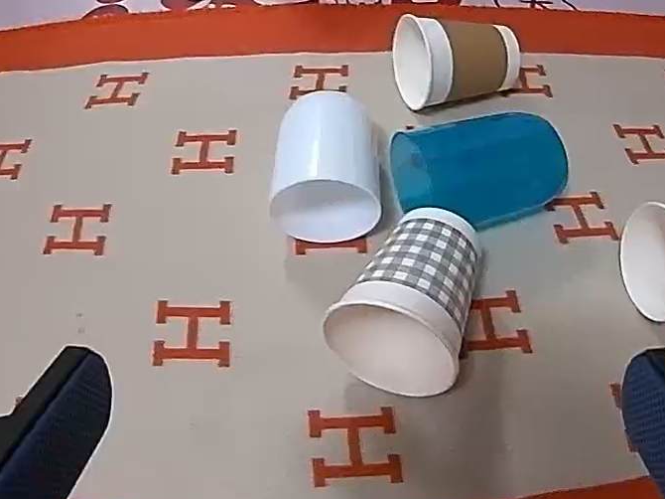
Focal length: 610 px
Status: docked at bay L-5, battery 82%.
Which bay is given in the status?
L-5

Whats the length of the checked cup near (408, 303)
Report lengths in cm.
10.3

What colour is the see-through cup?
Blue

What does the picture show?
Several cups lie on their sides on a beige cloth with an orange H pattern, with two dark gripper fingers at the lower edges.

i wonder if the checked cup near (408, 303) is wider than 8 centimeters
no

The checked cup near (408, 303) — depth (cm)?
27.6

